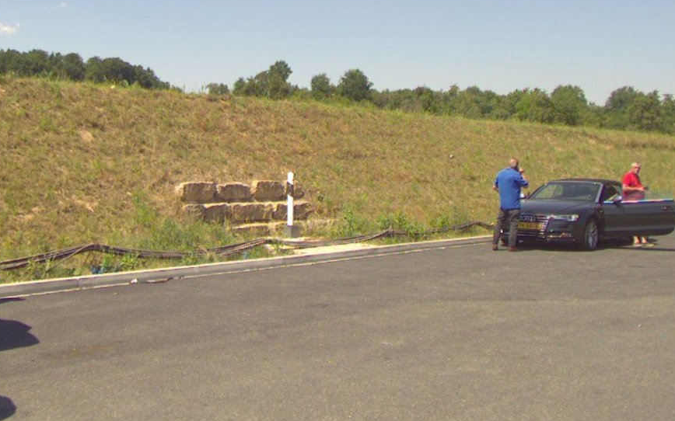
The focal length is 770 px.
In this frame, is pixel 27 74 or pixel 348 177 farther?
pixel 348 177

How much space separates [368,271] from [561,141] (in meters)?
20.9

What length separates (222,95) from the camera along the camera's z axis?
19.7 meters

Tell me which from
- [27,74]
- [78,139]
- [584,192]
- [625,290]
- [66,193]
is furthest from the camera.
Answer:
[584,192]

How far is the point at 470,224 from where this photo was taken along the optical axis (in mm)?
19115

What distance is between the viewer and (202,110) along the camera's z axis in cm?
1832

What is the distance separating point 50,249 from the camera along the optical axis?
10.6 m

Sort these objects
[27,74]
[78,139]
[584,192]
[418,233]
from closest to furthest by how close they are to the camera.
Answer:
[78,139] < [27,74] < [418,233] < [584,192]

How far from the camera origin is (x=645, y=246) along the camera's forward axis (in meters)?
16.8

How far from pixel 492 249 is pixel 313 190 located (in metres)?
4.30

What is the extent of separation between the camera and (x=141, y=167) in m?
14.9

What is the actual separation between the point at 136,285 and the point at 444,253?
6535mm

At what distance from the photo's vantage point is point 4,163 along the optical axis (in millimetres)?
12481

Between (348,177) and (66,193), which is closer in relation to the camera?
(66,193)

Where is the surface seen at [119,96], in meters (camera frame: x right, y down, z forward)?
(-4.84, -2.43, 16.59)

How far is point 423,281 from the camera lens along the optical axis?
36.3 ft

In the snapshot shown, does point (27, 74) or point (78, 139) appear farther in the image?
point (27, 74)

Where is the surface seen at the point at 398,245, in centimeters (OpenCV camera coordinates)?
(112, 64, 1557)

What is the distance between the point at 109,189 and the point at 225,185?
2.95 meters

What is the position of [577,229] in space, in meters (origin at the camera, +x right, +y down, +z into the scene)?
(4.51, 0.32, 16.10)

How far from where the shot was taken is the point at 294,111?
21206 millimetres

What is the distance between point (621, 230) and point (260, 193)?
737cm

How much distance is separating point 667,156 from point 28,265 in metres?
31.5
